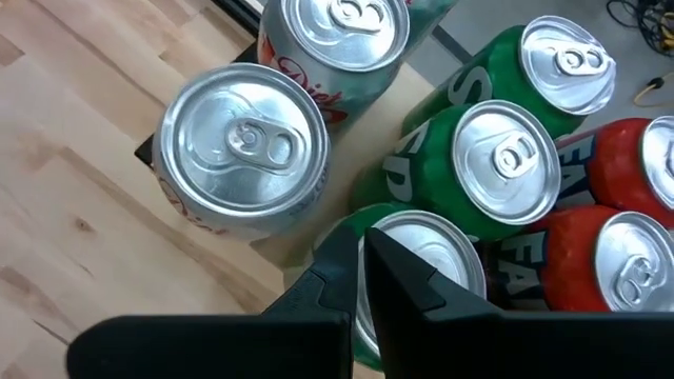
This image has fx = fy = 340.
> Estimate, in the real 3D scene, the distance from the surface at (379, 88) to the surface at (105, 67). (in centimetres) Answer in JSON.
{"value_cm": 35.1}
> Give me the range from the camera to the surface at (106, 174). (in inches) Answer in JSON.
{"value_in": 13.5}
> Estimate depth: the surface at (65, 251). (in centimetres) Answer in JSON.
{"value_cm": 32.0}
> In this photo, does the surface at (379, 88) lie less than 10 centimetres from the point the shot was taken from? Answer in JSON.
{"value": false}
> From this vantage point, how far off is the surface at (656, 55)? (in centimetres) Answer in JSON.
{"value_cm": 194.6}
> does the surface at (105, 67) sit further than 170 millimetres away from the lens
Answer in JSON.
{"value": true}
